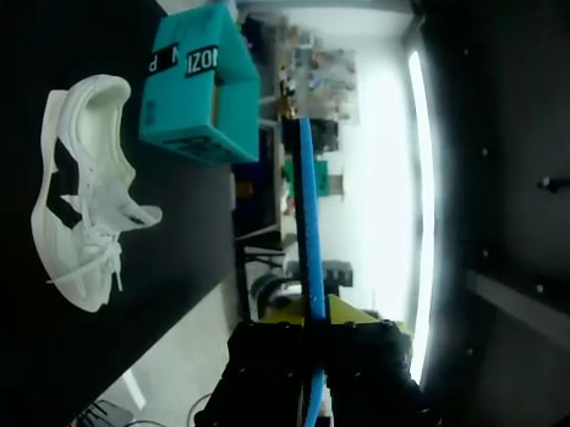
Query: Compute the depth of the insole located at 310,215 in camera coordinates.
Result: 0.11 meters.
Query: Camera-to-point 443,366 range?
Result: 2.88 meters.
Query: Along the camera's viewing axis, how much farther is point 502,115 than point 522,326?
Result: 0.31 meters.
Query: How distant is the insole located at 310,215 from point 136,357?
Result: 0.47 meters.
Query: Range to point 471,147?
Result: 2.60 meters.
Query: distance from point 443,366 to point 502,115?
Result: 3.61 meters.
Query: Find the distance between point 427,225 and the camera.
Result: 2.83 meters.
